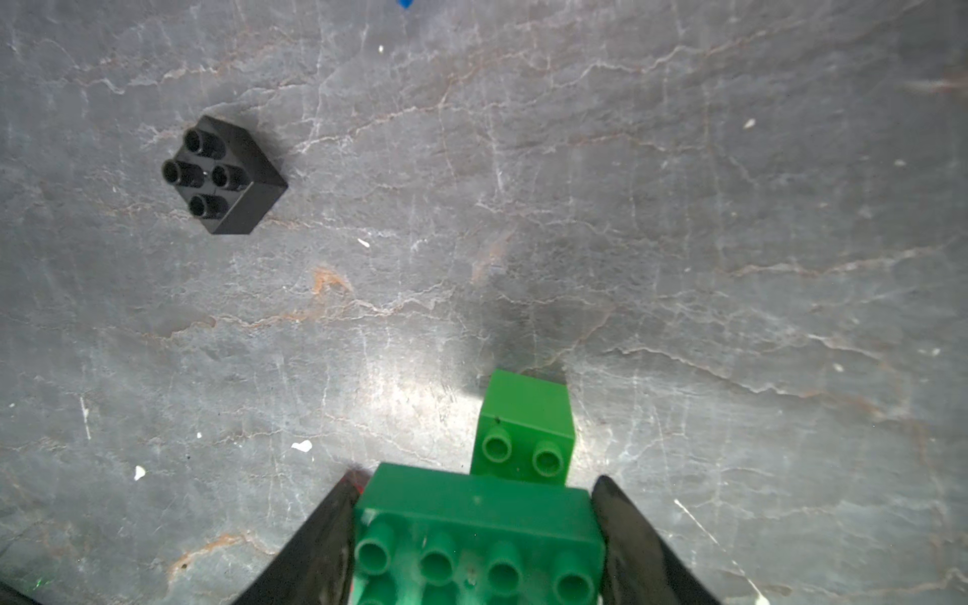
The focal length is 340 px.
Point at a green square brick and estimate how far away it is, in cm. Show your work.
Location: (526, 427)
Opposite edges: (478, 421), (574, 436)
Size in the image = √((574 − 478)² + (436 − 421)²) = 97 px
True size ≈ 3.1 cm
Depth = focal length × true size / size in the image = 340 × 3.1 / 97 = 10.9 cm
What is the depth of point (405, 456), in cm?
16.4
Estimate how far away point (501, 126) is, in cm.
13.1
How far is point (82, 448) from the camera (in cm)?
20.7
